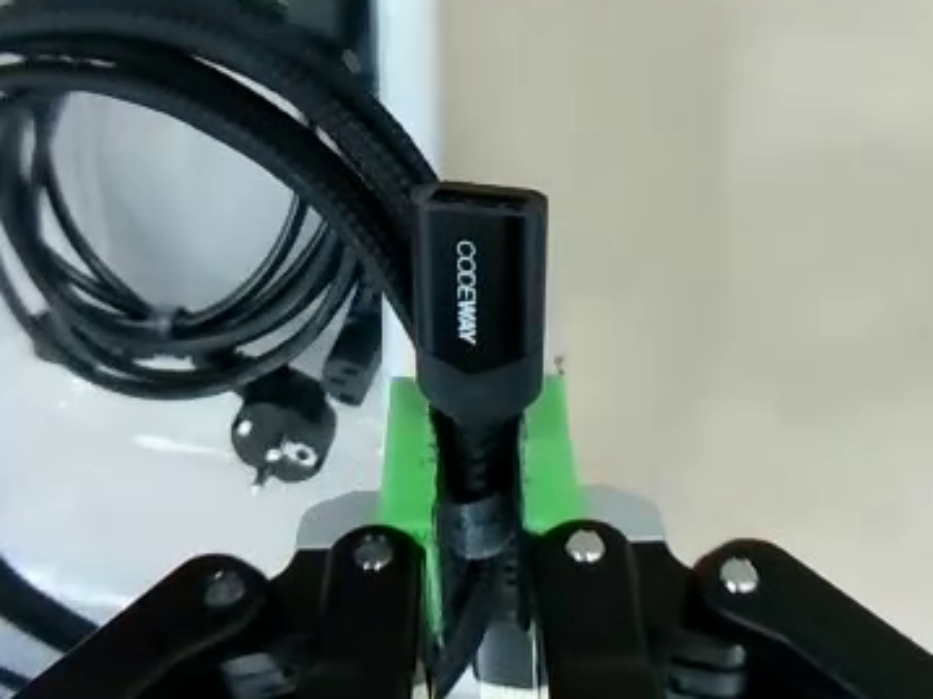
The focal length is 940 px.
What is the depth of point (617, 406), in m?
0.367
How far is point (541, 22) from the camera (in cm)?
32.3
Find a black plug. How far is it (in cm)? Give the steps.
Pixel: (287, 419)
Edge pixels: (261, 380), (306, 480)
Size in the image = √((306 − 261)² + (480 − 380)²) = 110 px
Actual size ≈ 4.0 cm
Distance = focal length × actual size / size in the image = 940 × 4.0 / 110 = 34.2 cm
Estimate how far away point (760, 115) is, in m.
0.322
